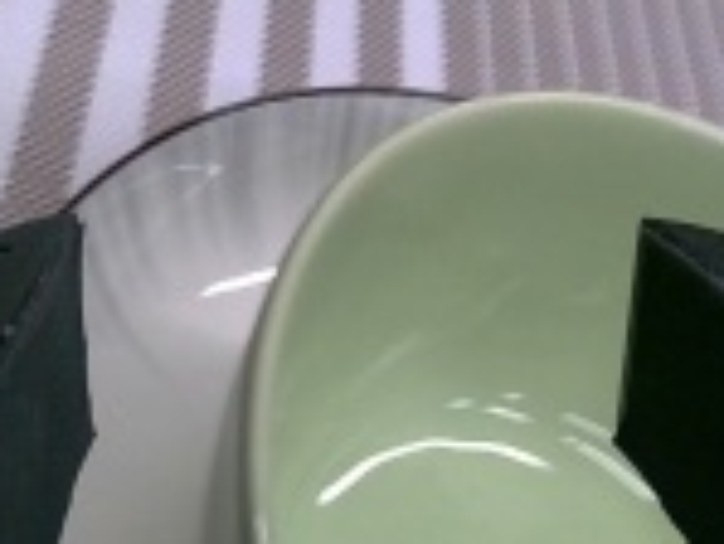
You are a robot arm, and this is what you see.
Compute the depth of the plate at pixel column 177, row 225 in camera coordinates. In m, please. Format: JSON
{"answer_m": 0.171}

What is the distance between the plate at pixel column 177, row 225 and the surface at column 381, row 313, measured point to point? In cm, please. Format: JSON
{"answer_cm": 4.2}

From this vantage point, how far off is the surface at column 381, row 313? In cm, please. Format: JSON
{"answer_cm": 14.8}

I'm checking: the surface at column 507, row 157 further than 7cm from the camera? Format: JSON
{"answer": true}

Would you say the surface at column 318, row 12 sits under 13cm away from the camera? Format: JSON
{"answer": false}

